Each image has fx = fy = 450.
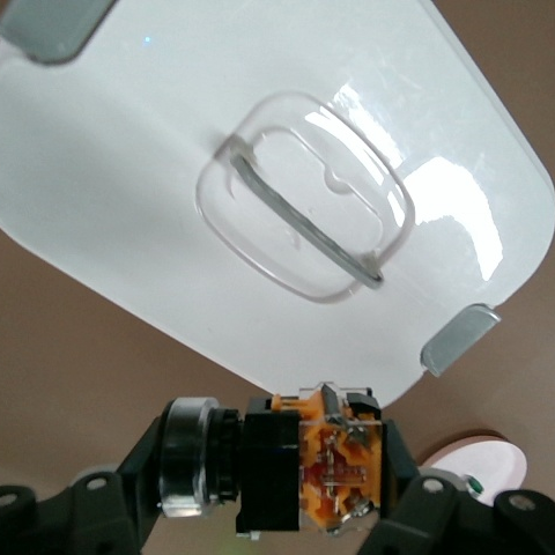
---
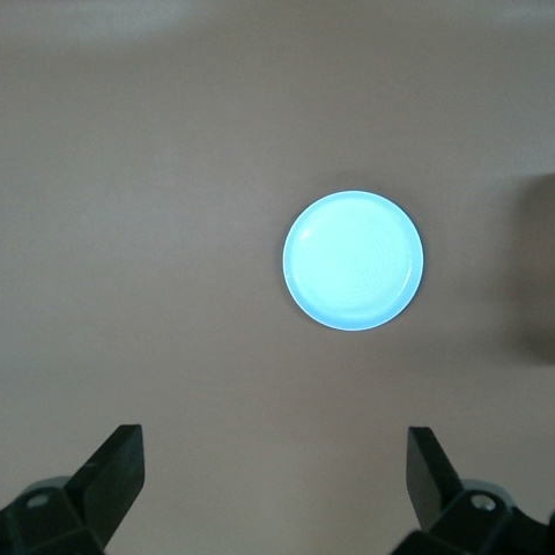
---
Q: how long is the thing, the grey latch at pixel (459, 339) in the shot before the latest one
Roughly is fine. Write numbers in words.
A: six centimetres
